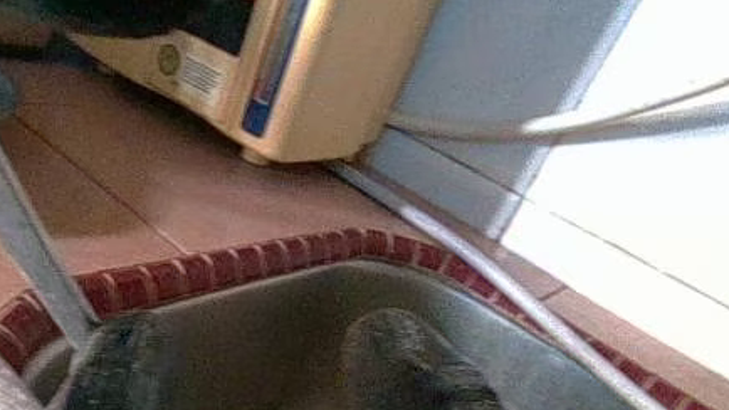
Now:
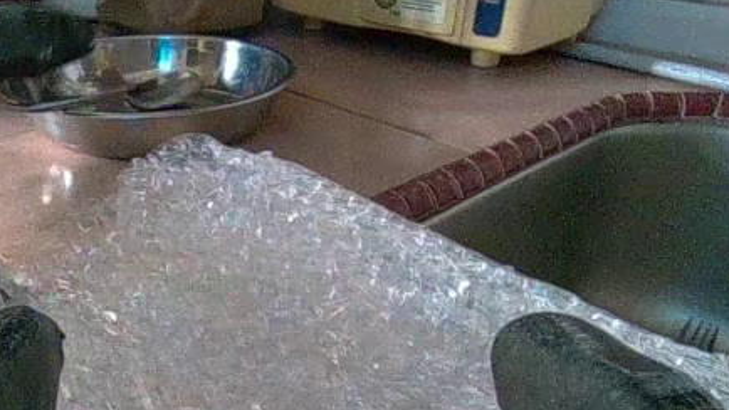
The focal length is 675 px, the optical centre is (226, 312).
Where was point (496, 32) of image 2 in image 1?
[261, 133]
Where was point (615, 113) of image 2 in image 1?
[354, 246]
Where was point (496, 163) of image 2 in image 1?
[208, 272]
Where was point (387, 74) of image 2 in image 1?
[150, 143]
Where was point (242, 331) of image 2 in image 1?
out of view
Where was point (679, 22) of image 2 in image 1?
[438, 174]
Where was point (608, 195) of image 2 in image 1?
[335, 325]
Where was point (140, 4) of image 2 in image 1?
out of view
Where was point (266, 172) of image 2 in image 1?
out of view
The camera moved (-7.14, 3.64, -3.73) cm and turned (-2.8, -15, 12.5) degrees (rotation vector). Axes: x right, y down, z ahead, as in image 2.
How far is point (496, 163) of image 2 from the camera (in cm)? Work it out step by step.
Match in image 1: (208, 272)
Lens distortion: small
With the camera's turn undone = (208, 272) rotated by (2.8, 15, -12.5) degrees = (374, 223)
Shift in x = 374 − 496 = -122 px
Pixels from centre = 374 − 226 = 148 px
Depth = (focal length × move right − pixels from centre × move ahead) / shift = (675 × (-7.14) − 148 × (-3.73)) / (-122) = (-4819.5 − (-552.04)) / (-122) = -4267.46 / (-122) = 35.0 cm
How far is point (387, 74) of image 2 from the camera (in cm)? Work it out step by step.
Match in image 1: (150, 143)
Lens distortion: small
With the camera's turn undone = (150, 143) rotated by (2.8, 15, -12.5) degrees = (287, 109)
Shift in x = 287 − 387 = -100 px
Pixels from centre = 287 − 226 = 61 px
Depth = (focal length × move right − pixels from centre × move ahead) / shift = (675 × (-7.14) − 61 × (-3.73)) / (-100) = (-4819.5 − (-227.53)) / (-100) = -4591.97 / (-100) = 45.9 cm
